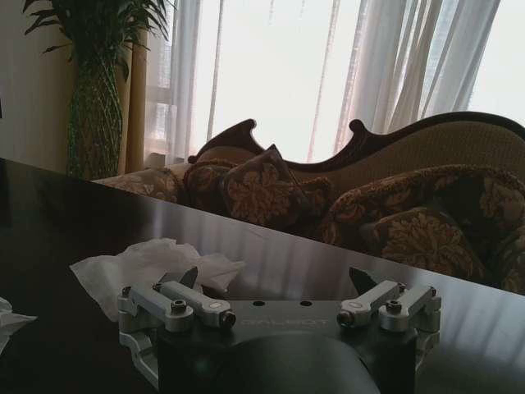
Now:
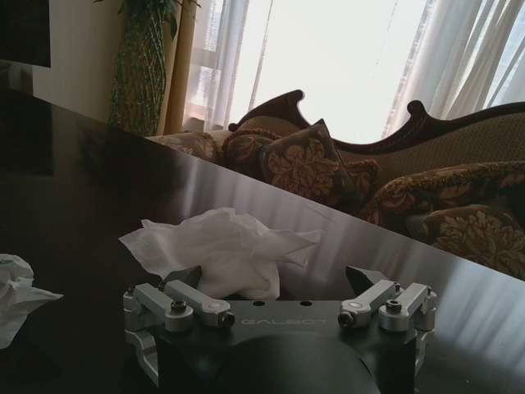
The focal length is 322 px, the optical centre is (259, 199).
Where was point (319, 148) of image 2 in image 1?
[273, 172]
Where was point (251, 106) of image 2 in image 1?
[208, 137]
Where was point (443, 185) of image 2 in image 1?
[387, 194]
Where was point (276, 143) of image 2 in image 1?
[233, 171]
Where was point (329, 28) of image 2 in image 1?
[273, 60]
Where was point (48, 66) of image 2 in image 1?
[0, 117]
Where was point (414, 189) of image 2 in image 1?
[363, 199]
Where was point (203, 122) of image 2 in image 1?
[163, 156]
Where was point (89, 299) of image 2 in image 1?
[58, 321]
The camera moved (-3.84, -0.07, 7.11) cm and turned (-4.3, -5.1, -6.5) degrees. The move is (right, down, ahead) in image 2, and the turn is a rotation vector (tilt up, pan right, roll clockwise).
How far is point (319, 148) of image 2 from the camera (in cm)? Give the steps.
Same point in image 1: (273, 172)
Lens distortion: small
With the camera's turn undone = (273, 172) rotated by (4.3, 5.1, 6.5) degrees = (307, 151)
Parallax in x = 307 - 319 = -12 px
Pixels from centre = 307 - 259 = 48 px
Depth = (focal length × move right - pixels from centre × move ahead) / parallax = (322 × (-3.84) - 48 × 7.11) / (-12) = (-1236.48 - 341.28) / (-12) = -1577.76 / (-12) = 131.5 cm
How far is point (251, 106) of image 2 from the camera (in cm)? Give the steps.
Same point in image 1: (208, 137)
Lens distortion: small
With the camera's turn undone = (208, 137) rotated by (4.3, 5.1, 6.5) degrees = (245, 108)
Parallax in x = 245 - 251 = -6 px, too small to triangulate
Depth ≈ 233.0 cm
